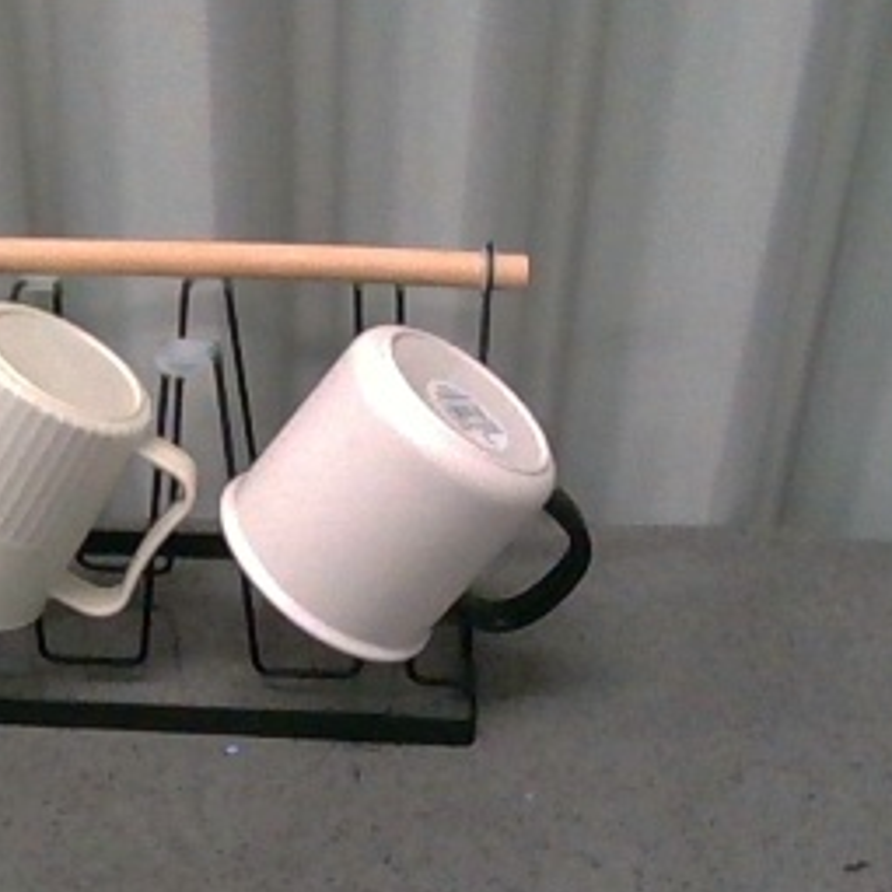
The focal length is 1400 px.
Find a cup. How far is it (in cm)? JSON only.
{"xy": [411, 470], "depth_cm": 45.7}
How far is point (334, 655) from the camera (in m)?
0.591
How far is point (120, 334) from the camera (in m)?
0.574
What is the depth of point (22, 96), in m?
0.628
